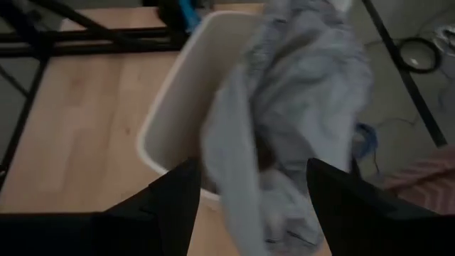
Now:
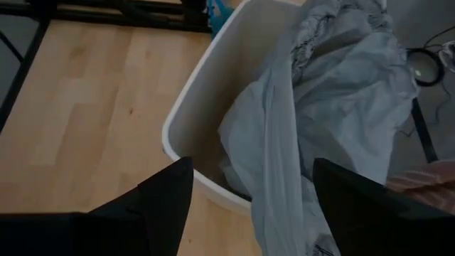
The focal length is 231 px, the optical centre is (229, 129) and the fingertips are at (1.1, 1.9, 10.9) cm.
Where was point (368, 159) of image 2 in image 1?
[328, 145]
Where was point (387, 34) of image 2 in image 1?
[341, 29]
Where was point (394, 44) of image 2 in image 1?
[348, 38]
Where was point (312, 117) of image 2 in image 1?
[280, 114]
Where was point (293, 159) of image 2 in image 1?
[249, 151]
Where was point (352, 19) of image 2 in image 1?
[305, 20]
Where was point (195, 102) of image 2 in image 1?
[171, 113]
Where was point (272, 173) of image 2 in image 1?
[233, 167]
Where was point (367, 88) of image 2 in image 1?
[327, 81]
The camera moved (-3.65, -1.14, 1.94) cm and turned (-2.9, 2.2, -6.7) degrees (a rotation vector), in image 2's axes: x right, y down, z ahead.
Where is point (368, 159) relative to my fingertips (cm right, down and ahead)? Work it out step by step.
Same point in image 1: (328, 145)
Lens distortion: small
With the camera's turn undone = (328, 145) rotated by (2.9, -2.2, 6.7) degrees = (316, 144)
Parallax in x = 316 - 368 = -52 px
Pixels from centre = 316 - 229 = 87 px
Depth = (focal length × move right - pixels from centre × move ahead) / parallax = (231 × (-3.65) - 87 × 1.94) / (-52) = (-843.15 - 168.78) / (-52) = -1011.93 / (-52) = 19.5 cm
Right of the camera = (x - centre x) × depth / focal length = (368 - 229) × 19.5 / 231 = 11.7 cm
Down from the camera = (y - centre y) × depth / focal length = (159 - 129) × 19.5 / 231 = 2.5 cm
From the fingertips = (right, down, depth) - fingertips = (11.7, 2.5, 19.5) - (1.1, 1.9, 10.9) = (10.6, 0.6, 8.6) cm
Between the fingers? no
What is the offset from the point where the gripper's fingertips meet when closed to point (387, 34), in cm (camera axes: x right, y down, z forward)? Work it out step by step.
Same point in image 1: (341, 29)
Lens distortion: small
With the camera's turn undone = (341, 29) rotated by (2.9, -2.2, 6.7) degrees = (344, 30)
Parallax in x = 344 - 387 = -43 px
Pixels from centre = 344 - 229 = 115 px
Depth = (focal length × move right - pixels from centre × move ahead) / parallax = (231 × (-3.65) - 115 × 1.94) / (-43) = (-843.15 - 223.1) / (-43) = -1066.25 / (-43) = 24.8 cm
Right of the camera ≈ 17.2 cm
Down from the camera ≈ -10.4 cm
From the fingertips = (right, down, depth) - fingertips = (17.2, -10.4, 24.8) - (1.1, 1.9, 10.9) = (16.1, -12.3, 13.9) cm
Between the fingers? no
